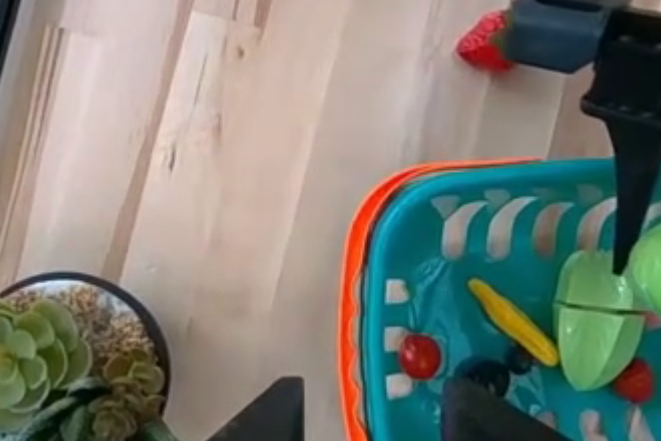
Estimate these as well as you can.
- the potted succulent at <41, 377> left or right of hand: left
- the potted succulent at <41, 377> distance from viewpoint: 11.6 inches
